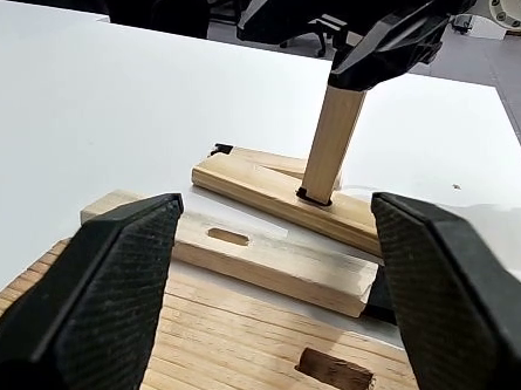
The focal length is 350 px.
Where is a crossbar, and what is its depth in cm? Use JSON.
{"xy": [331, 144], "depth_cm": 26.3}
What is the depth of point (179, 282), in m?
0.22
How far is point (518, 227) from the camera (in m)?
0.32
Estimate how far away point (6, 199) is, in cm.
29.7
